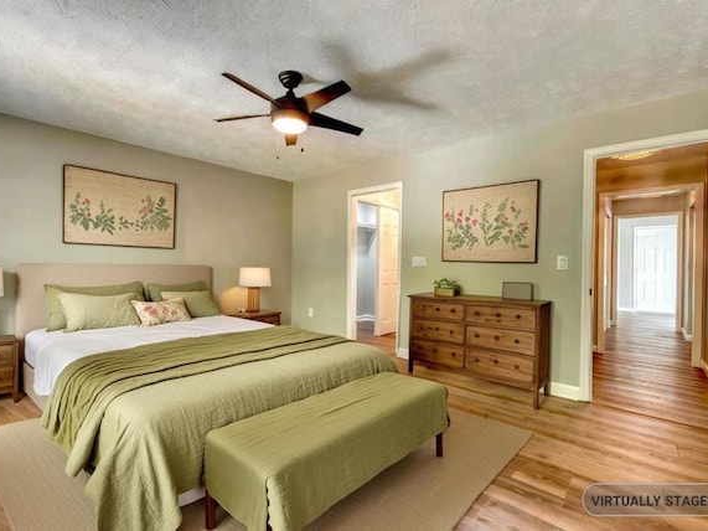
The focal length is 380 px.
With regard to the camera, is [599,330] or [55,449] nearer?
[55,449]

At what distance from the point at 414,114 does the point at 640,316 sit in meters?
8.36

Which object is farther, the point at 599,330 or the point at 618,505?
the point at 599,330

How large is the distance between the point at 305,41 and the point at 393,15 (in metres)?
0.53

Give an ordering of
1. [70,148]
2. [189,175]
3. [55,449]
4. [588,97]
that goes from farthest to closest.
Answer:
1. [189,175]
2. [70,148]
3. [588,97]
4. [55,449]

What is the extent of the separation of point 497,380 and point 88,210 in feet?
14.0

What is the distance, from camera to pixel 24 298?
327 centimetres

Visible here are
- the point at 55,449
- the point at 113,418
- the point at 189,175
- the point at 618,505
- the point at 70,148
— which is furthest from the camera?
the point at 189,175

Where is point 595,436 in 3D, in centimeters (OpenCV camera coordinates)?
(166, 117, 266)

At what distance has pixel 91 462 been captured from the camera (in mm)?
1734

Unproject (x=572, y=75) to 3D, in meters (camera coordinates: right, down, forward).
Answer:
(1.47, -1.28, 2.61)

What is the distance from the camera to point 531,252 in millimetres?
3624

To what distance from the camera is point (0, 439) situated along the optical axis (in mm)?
2385

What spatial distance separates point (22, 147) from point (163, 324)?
2.05 m

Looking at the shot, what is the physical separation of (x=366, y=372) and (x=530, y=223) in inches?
87.0

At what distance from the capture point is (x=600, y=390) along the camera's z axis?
142 inches

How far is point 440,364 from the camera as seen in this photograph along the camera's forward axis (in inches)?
147

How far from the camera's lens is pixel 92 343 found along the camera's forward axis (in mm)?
2661

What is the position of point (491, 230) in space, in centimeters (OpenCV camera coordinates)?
(138, -36, 388)

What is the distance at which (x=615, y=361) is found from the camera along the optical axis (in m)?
4.66

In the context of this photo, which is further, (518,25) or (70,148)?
(70,148)

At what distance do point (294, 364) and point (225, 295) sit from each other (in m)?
2.98

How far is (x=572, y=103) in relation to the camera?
3071mm
